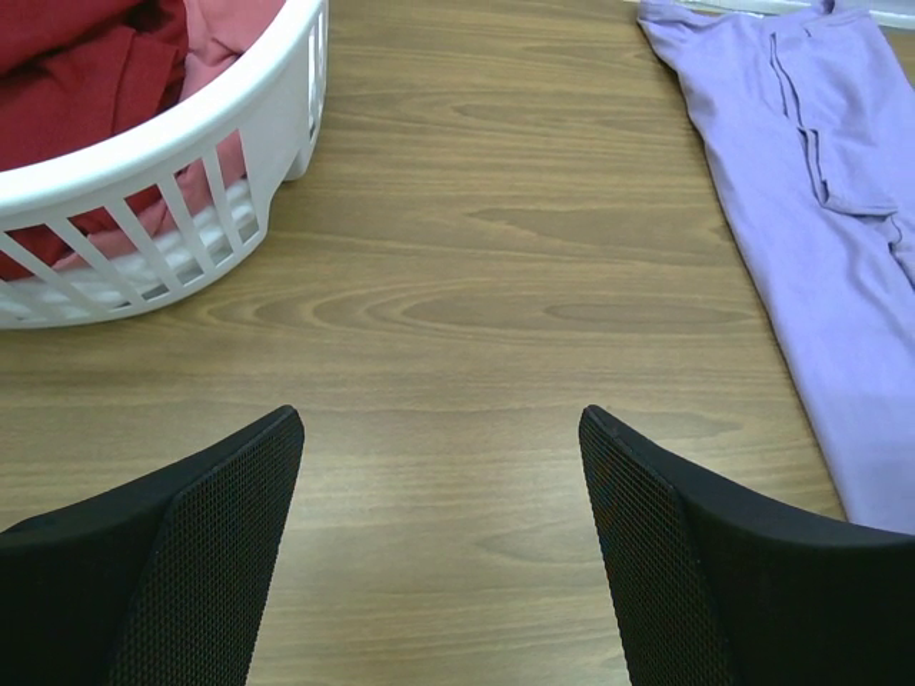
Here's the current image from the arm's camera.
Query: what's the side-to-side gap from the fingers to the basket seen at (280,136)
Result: Left 8.9 cm
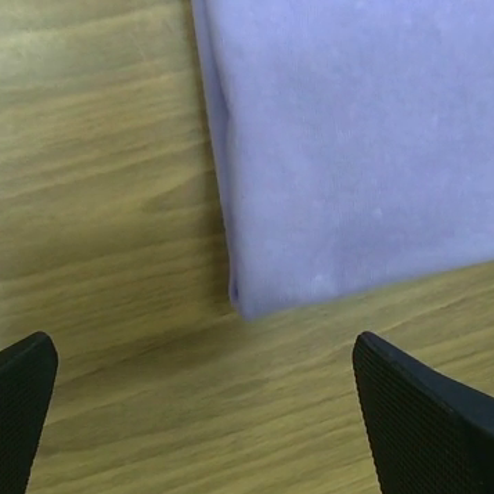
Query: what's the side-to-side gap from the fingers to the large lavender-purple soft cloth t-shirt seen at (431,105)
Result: Right 7.3 cm
